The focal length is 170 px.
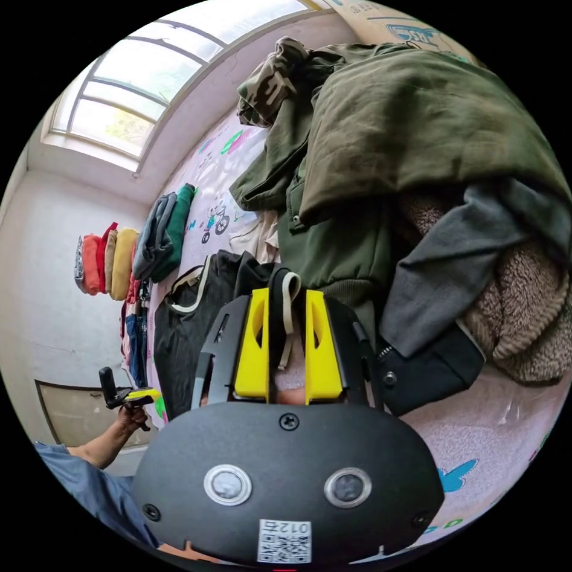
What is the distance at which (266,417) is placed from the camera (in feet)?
0.15

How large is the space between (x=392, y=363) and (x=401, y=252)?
10.8 centimetres

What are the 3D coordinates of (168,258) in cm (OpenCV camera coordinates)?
(-45.4, -11.0, 56.3)

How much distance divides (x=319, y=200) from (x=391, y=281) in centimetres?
11.0

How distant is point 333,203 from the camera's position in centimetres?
15.9

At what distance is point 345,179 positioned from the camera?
14.1 centimetres

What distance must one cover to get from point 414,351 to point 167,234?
77.6 centimetres

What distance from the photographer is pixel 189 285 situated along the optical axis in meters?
0.49

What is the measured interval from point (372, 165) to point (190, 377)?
0.60 metres

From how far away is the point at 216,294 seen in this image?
1.263 ft

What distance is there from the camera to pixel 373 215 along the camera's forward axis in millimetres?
154

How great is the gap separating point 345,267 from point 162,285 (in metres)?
0.84

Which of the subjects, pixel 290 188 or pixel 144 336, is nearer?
pixel 290 188

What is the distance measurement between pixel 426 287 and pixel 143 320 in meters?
1.24

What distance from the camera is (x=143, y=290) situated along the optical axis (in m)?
0.79

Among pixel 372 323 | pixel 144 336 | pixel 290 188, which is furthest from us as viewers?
pixel 144 336

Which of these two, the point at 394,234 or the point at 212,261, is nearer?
the point at 394,234

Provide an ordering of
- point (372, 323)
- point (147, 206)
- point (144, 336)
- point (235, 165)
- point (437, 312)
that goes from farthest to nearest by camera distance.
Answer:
point (147, 206)
point (144, 336)
point (235, 165)
point (372, 323)
point (437, 312)

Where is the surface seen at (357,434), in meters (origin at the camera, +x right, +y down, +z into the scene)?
(0.023, 0.047, 0.038)

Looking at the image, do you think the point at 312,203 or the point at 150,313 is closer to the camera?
the point at 312,203

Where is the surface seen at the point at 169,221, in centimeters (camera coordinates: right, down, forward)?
(-48.3, -27.0, 58.0)

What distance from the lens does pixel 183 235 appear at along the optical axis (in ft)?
2.07

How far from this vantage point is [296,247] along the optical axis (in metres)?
0.27
